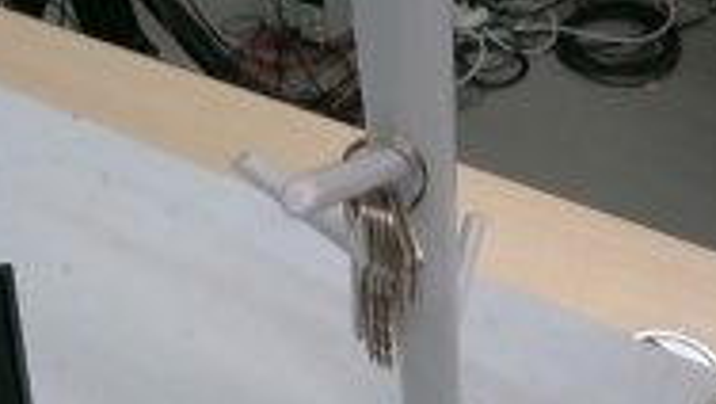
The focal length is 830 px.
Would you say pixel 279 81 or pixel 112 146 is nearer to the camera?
pixel 112 146

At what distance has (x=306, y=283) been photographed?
40.2 cm

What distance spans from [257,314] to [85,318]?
0.283ft

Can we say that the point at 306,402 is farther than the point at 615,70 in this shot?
No

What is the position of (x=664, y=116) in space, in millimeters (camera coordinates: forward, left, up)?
(1396, -505, 139)

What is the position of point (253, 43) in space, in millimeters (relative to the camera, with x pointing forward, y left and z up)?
(1586, 199, 297)

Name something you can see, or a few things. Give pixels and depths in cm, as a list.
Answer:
- short peg (318, 184): 15.3 cm
- upright post (401, 93): 17.3 cm

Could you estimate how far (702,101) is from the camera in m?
1.41

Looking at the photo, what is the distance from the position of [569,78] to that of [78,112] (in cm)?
111.1

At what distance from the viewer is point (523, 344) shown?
1.206ft

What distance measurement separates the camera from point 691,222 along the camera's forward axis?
1.24 metres

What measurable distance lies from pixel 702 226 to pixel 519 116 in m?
0.35

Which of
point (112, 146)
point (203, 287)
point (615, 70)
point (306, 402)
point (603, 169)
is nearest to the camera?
point (306, 402)

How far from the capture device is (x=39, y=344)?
0.39 meters

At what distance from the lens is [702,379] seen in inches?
13.54

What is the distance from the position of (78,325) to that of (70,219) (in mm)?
74

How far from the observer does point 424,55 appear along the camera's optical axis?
0.17 m

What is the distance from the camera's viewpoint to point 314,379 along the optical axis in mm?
365
